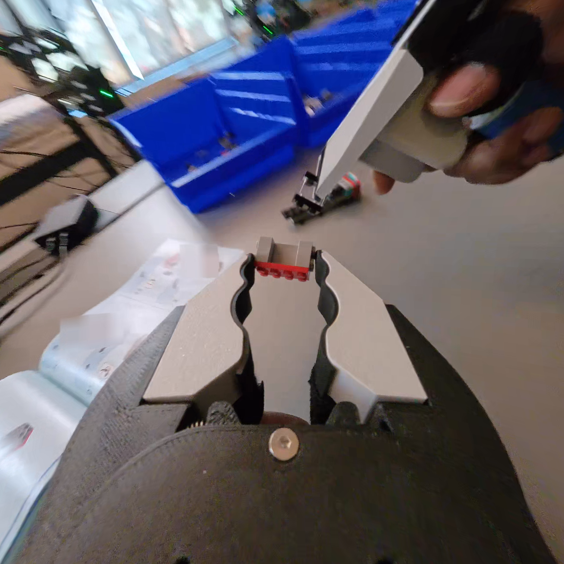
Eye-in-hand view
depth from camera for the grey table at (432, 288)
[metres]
0.193 m
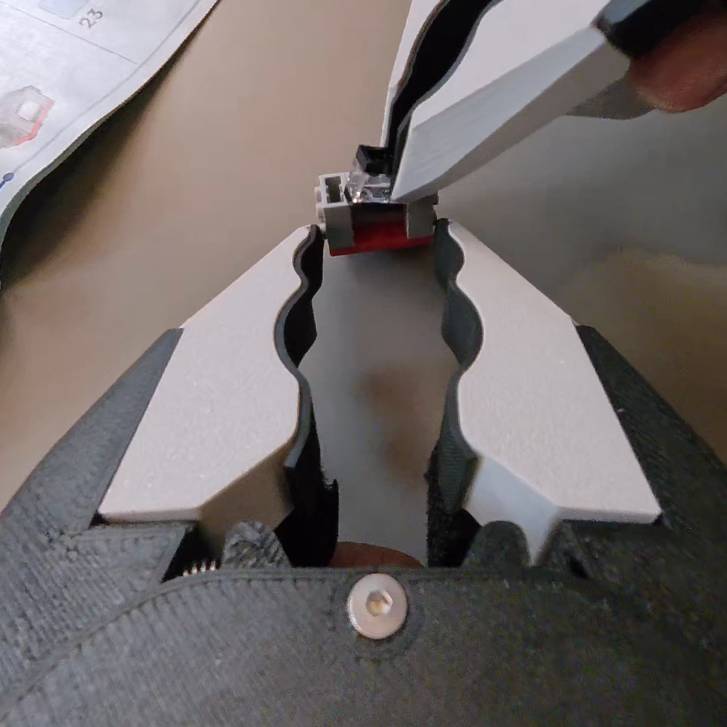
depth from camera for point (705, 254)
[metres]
0.152 m
